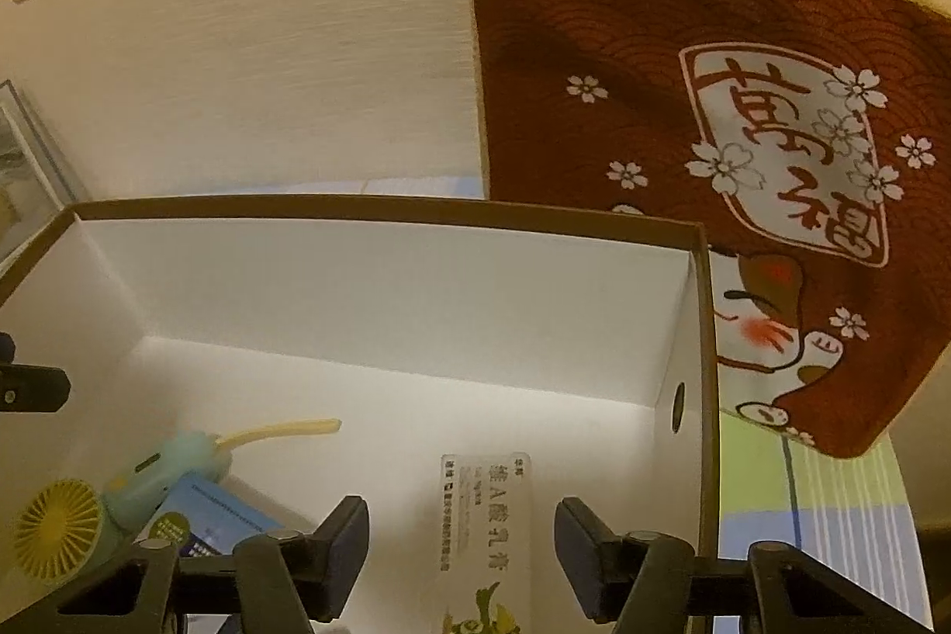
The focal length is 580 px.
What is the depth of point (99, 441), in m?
0.313
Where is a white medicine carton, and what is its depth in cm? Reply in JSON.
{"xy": [485, 556], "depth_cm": 22.5}
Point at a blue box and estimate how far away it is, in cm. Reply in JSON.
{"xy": [206, 517], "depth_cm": 22.9}
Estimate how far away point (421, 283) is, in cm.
26.3
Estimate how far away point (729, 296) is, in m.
0.237
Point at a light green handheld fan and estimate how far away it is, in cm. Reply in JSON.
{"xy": [99, 509], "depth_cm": 24.5}
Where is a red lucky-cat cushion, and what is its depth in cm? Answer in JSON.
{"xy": [759, 161], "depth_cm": 18.8}
